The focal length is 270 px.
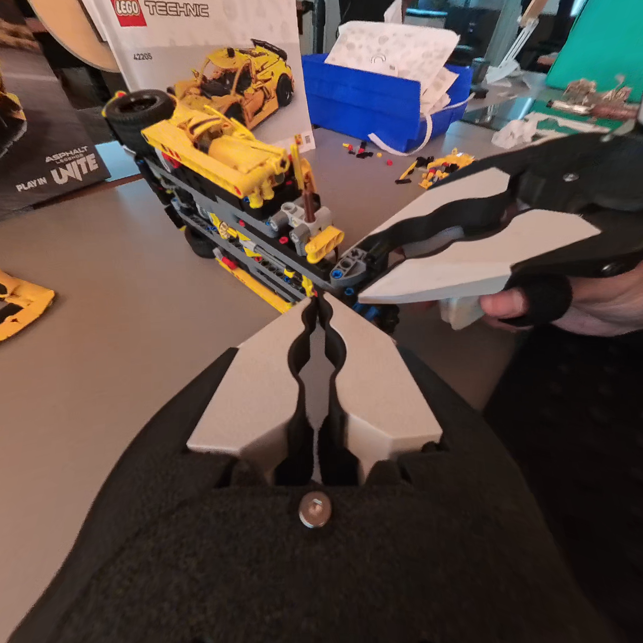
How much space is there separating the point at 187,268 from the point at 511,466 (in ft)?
0.933

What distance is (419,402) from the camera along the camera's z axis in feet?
0.247

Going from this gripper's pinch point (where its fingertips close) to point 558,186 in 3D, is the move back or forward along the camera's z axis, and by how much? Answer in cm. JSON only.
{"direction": "back", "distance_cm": 2.1}

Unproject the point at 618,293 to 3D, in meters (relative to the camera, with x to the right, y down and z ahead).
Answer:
(0.151, -0.014, 0.137)

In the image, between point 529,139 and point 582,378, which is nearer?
point 582,378

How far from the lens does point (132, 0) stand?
264 mm

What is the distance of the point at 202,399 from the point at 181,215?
204mm

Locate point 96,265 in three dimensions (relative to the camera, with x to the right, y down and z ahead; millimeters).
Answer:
(-220, -55, 264)

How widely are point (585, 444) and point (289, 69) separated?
1.844 feet

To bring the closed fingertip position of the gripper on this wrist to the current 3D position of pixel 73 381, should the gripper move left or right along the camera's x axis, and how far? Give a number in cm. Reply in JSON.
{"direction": "left", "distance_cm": 17.1}

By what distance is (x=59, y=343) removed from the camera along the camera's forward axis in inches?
8.09

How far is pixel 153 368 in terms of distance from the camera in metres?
0.196

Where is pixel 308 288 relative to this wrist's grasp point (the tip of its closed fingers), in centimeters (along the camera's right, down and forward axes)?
(-0.8, -0.5, 0.5)

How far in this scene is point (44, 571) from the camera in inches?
4.96

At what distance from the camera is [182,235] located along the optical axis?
0.303m

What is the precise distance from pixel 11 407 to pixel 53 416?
30 millimetres

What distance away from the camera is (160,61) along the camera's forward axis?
11.66 inches

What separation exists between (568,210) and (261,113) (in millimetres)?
432

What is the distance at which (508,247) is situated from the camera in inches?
4.61

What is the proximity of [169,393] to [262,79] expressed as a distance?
0.446 meters

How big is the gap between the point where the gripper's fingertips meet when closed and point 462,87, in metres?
0.653

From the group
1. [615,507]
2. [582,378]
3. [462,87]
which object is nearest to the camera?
[615,507]

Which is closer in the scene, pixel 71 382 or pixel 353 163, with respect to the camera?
pixel 71 382

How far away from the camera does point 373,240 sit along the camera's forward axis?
0.145m

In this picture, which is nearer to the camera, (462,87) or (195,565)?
(195,565)

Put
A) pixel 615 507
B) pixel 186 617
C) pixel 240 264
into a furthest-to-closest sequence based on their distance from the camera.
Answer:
pixel 240 264 > pixel 615 507 > pixel 186 617

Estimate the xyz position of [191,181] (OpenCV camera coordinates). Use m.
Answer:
(-0.080, -0.087, 0.167)
